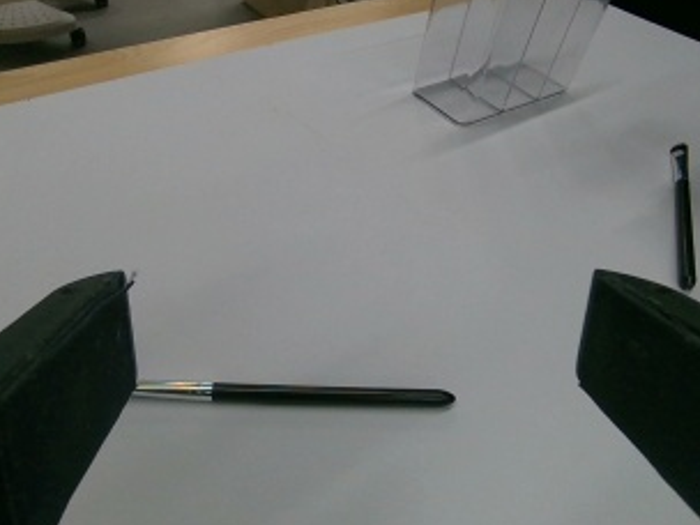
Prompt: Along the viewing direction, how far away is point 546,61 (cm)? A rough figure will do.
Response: 38

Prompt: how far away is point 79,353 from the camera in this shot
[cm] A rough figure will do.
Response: 7

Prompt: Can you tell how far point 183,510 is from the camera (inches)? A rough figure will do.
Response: 7

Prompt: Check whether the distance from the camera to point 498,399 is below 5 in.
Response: No.

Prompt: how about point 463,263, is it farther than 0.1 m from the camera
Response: Yes.

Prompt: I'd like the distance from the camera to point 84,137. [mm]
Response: 318

